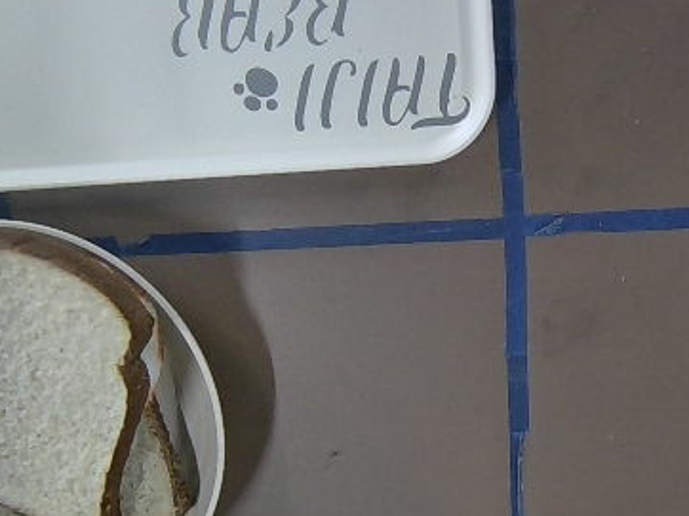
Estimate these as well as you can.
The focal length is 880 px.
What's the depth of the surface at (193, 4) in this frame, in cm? Depth: 41.4 centimetres.
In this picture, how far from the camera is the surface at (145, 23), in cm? The camera is 41.8 centimetres from the surface at (145, 23).
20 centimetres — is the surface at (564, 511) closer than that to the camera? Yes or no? no
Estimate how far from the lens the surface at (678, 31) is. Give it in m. Roughly 0.385 metres.
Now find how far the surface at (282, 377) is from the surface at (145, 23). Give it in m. Estimated: 0.175 metres.
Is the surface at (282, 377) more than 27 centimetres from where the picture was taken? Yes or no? yes
